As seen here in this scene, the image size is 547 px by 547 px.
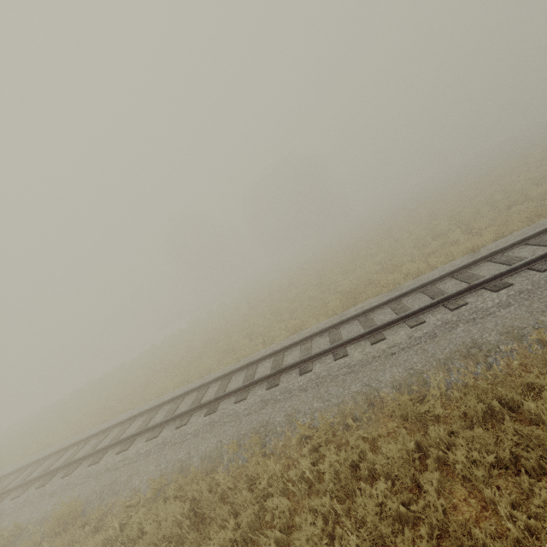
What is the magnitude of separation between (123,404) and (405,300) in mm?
14908

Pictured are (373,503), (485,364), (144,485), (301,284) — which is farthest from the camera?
(301,284)

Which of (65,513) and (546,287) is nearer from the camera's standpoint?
(546,287)

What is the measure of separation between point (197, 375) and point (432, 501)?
1117 cm

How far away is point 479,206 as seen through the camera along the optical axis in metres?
15.6

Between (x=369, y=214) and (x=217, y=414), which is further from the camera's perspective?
(x=369, y=214)

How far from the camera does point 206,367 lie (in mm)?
12867

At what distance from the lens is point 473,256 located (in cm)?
970

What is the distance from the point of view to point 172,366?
17250 mm

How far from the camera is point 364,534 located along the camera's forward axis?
3.67 meters

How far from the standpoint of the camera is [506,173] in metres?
21.5

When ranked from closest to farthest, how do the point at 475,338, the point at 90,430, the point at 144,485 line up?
the point at 475,338 < the point at 144,485 < the point at 90,430

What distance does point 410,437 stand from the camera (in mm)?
5051

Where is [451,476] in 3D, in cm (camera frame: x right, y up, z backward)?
(269, -306, -413)

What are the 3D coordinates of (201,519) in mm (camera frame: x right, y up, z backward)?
(-1514, -5152, -5734)

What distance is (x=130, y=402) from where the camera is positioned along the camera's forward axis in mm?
15891

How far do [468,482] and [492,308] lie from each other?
13.1 ft

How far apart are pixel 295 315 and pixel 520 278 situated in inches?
385

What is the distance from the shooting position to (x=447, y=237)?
557 inches

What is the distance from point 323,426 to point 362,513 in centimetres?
171

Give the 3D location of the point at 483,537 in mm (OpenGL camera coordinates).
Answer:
(2421, -3043, -3156)

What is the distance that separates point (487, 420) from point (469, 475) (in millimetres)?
1296

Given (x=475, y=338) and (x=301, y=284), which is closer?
(x=475, y=338)
